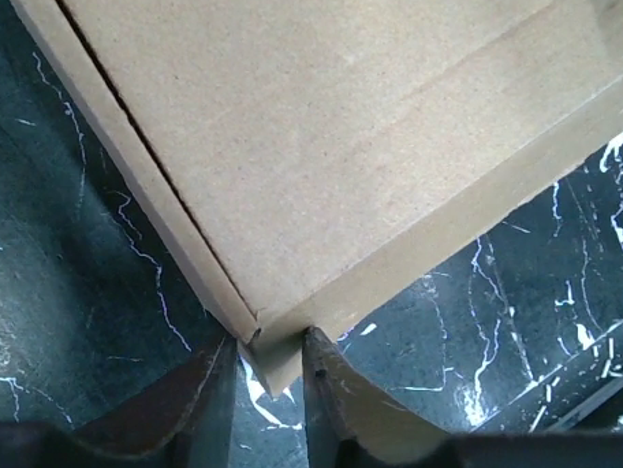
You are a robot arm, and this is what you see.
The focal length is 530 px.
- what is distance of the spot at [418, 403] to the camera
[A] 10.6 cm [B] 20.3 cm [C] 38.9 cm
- B
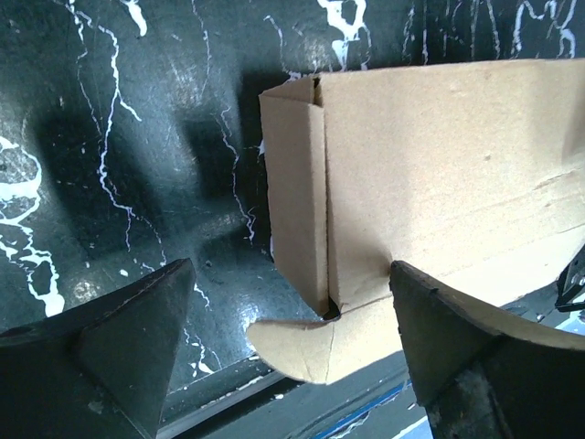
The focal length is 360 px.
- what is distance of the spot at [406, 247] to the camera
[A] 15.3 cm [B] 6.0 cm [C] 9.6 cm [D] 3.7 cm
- A
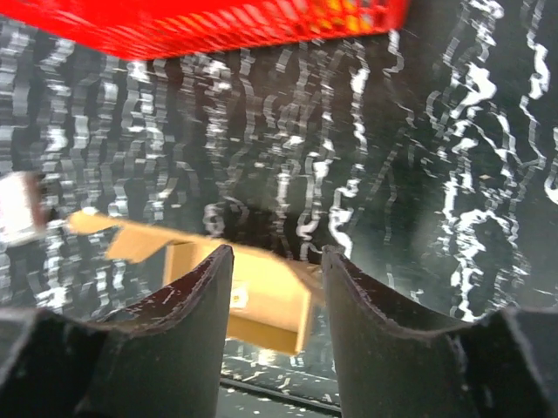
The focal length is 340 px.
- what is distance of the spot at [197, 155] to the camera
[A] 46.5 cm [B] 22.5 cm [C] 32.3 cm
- A
